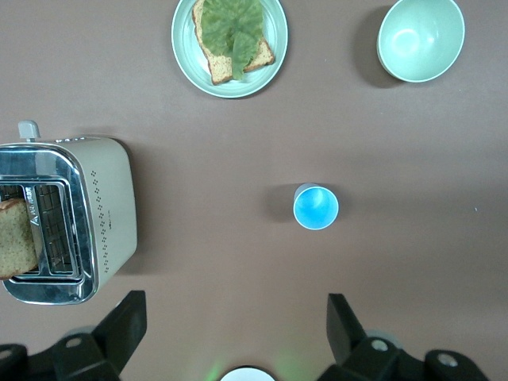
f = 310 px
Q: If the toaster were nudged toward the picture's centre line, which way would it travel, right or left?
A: Right
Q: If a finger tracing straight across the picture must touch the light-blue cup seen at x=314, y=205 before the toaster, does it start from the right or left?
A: Right
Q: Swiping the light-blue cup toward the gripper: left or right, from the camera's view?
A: Left
